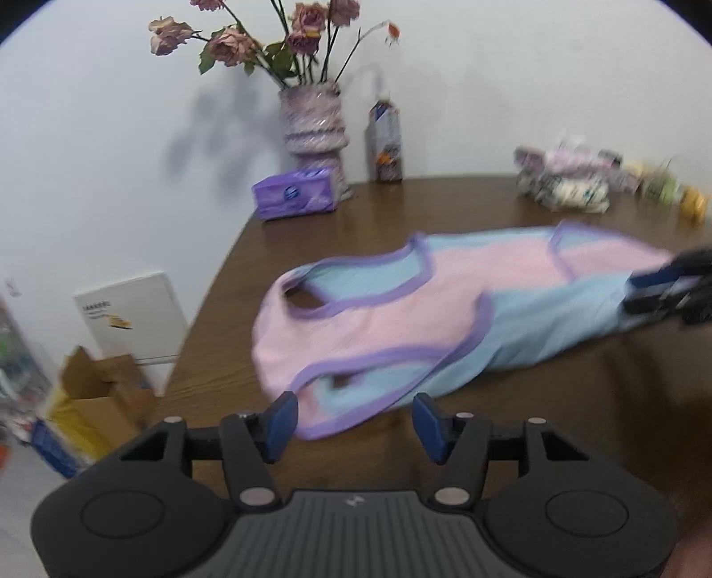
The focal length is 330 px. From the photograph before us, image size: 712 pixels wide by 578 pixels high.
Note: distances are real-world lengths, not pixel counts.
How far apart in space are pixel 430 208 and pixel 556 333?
1.147 ft

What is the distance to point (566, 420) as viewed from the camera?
0.583 feet

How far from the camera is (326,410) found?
0.671ft

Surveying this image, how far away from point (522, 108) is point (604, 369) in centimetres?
76.1

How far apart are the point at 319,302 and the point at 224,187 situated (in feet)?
1.915

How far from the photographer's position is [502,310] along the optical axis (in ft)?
0.852

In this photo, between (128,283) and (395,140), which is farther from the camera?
(128,283)

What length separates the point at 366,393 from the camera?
0.217m

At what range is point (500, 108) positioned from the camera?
0.641 meters

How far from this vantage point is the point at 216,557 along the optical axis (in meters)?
0.041

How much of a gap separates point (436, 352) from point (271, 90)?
27.34 inches

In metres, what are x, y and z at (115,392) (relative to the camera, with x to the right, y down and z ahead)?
(-0.755, 0.221, 0.820)

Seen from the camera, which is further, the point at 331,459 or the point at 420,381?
the point at 420,381

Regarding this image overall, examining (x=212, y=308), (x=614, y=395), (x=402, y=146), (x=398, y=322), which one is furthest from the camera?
(x=402, y=146)

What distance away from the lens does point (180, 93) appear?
560 millimetres

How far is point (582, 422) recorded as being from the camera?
174 millimetres

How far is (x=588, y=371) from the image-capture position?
0.677ft

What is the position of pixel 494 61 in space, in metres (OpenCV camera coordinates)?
(0.336, -0.635, 0.564)

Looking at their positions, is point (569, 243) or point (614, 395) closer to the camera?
point (614, 395)

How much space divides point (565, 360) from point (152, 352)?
1158mm

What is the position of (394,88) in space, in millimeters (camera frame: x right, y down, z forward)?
(88, -532, 614)

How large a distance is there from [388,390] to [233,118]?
72.2 centimetres

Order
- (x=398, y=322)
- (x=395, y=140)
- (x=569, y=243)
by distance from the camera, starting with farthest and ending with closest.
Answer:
1. (x=395, y=140)
2. (x=569, y=243)
3. (x=398, y=322)
